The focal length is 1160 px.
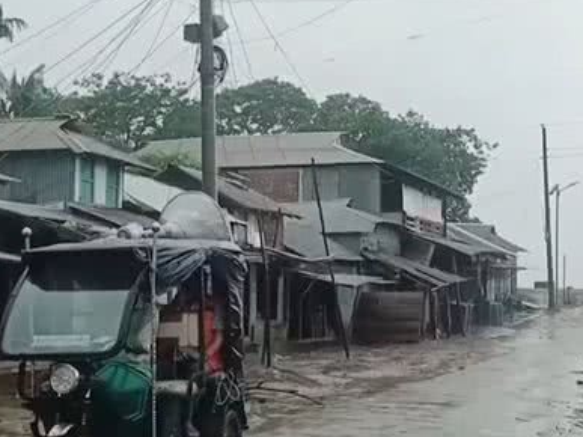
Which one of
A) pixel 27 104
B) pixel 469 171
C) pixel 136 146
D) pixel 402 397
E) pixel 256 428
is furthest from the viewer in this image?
pixel 469 171

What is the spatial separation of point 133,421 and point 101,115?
157 feet

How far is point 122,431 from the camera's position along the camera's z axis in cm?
979

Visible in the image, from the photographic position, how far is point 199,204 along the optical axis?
12.3 meters

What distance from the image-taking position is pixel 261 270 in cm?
3602

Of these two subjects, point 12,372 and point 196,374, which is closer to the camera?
point 196,374

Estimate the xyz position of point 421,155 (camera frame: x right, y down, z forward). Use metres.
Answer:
(7.11, -3.44, 64.07)

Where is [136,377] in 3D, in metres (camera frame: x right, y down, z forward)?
(-1.32, 1.35, 9.86)

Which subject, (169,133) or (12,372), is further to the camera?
(169,133)

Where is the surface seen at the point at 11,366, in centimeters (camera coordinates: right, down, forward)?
(-579, 307, 2392)

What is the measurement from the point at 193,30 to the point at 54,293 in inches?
438

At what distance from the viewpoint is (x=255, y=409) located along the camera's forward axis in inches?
744

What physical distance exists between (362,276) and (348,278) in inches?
121

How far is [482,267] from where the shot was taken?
62.4m

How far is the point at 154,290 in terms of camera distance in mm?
10142

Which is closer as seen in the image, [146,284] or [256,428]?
[146,284]

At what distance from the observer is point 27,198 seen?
2684cm

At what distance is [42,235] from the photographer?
23588 millimetres

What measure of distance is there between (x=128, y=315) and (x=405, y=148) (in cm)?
5454

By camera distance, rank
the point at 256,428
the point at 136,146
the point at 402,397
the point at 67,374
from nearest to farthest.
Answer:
1. the point at 67,374
2. the point at 256,428
3. the point at 402,397
4. the point at 136,146

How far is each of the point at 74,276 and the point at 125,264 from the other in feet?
1.56

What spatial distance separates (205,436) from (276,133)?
5072 centimetres

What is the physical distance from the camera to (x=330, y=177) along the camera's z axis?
51907 mm
